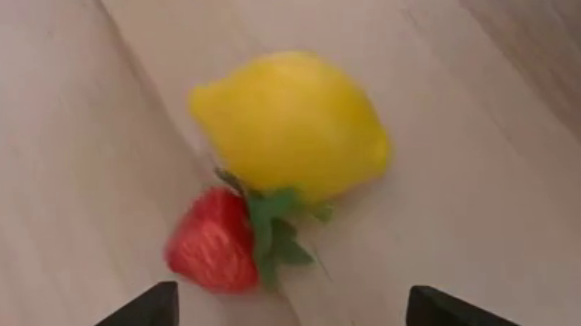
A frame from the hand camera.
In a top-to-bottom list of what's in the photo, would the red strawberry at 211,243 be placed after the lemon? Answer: Yes
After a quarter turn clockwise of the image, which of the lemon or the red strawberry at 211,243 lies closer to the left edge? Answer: The red strawberry
